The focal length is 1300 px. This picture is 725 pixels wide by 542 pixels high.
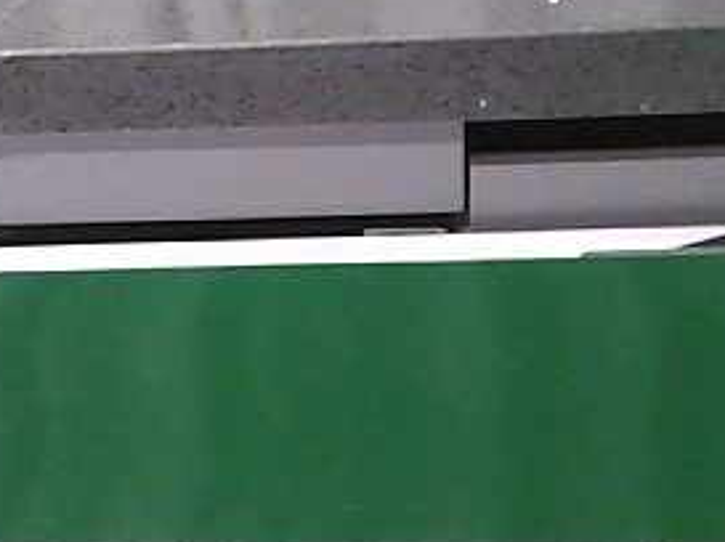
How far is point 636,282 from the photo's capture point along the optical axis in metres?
0.410

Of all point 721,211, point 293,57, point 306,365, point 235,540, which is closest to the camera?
point 235,540

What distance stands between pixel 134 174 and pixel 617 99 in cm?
22.2

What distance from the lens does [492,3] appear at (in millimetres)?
616

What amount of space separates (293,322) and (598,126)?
10.29 inches

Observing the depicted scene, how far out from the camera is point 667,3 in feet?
1.954

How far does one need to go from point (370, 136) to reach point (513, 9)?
0.087 metres

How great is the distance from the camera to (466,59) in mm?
572

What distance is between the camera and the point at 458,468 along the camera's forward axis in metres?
0.323

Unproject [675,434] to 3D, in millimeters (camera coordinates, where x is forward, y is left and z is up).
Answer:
(334, -79, -41)

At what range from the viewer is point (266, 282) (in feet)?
1.377

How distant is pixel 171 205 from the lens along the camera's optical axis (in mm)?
621

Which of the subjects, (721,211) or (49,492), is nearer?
(49,492)

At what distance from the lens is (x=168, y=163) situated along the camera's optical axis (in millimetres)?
609

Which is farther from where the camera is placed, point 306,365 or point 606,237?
point 606,237

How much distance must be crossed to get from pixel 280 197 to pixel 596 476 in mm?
324

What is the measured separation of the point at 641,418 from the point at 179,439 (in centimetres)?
12.0

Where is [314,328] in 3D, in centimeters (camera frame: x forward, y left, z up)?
(39.2, 1.4, -1.7)

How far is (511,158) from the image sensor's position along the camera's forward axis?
2.001ft

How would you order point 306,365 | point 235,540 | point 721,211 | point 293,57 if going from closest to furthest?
point 235,540 < point 306,365 < point 293,57 < point 721,211

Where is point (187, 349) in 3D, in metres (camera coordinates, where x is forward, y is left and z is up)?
(0.384, 0.052, -0.023)

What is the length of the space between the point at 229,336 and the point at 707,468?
14.4cm
